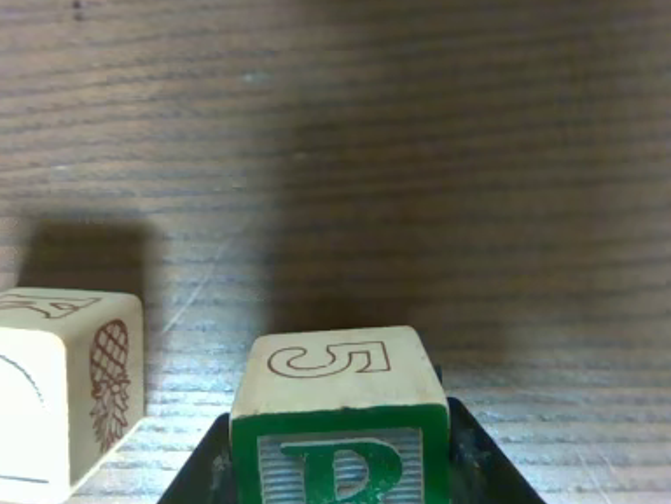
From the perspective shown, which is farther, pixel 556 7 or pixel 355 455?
pixel 556 7

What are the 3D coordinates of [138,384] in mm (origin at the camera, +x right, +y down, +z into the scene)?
(-41, 27, 116)

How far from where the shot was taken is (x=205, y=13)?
0.110 meters

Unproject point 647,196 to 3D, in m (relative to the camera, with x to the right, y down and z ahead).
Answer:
(0.058, -0.010, 0.106)

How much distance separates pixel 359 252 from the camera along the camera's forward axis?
11.2 cm

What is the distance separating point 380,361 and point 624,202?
57mm

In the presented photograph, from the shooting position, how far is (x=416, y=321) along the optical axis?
113mm

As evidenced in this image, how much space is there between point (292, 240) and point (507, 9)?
59mm

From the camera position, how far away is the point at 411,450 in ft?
0.248

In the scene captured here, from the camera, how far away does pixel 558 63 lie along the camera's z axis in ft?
0.344

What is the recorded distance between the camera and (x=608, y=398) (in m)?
0.111

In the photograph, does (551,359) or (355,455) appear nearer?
(355,455)

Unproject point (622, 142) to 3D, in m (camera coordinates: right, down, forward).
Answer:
(0.053, -0.020, 0.105)

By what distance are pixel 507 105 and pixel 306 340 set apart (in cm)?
5.7

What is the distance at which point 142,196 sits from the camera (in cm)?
11.5

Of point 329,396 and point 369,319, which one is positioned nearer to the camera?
point 329,396

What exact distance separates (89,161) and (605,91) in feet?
0.332

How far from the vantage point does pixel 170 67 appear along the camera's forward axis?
11.1cm

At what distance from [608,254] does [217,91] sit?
0.267 ft

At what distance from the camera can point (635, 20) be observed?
0.337 ft
